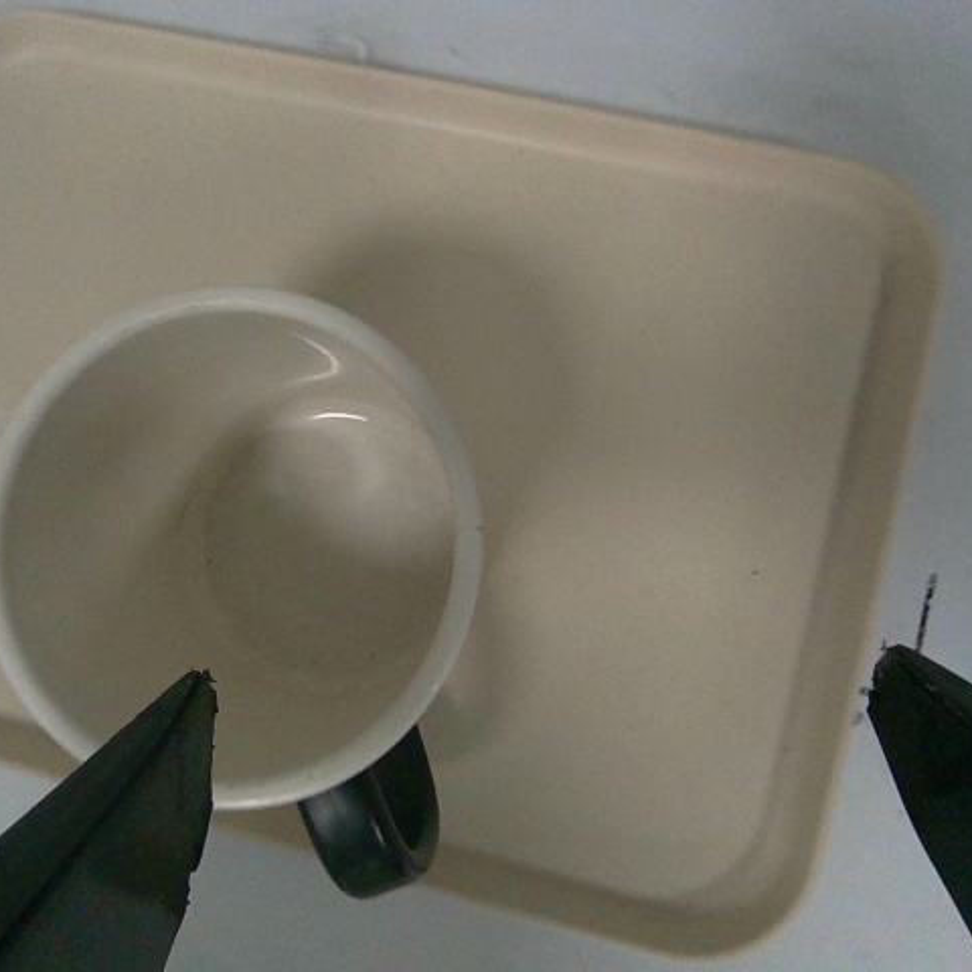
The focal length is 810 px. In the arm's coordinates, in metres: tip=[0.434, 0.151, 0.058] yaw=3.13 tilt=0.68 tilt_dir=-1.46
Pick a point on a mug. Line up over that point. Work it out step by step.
Mug: at (233, 495)
Where the gripper would land: (514, 643)
Gap right in the picture ≈ -0.081 m
Gap up in the picture ≈ 0.041 m
Picture right, in the arm's axes = (cos(yaw), sin(yaw)) = (cos(3.13), sin(3.13)) = (-1.000, 0.012)
Picture up, in the arm's axes = (-sin(yaw), cos(yaw)) = (-0.012, -1.000)
Move = gap right × picture right + gap up × picture up = -0.081 × (-1.000, 0.012) + 0.041 × (-0.012, -1.000) = (0.081, -0.042) m
New position = tip + move = (0.434, 0.151) + (0.081, -0.042) = (0.515, 0.109) m
Length of the move = √(0.081² + (-0.042)²) = 0.091 m
Lined up before the move (within 0.02 m)? 0.091 ≥ 0.02, so no
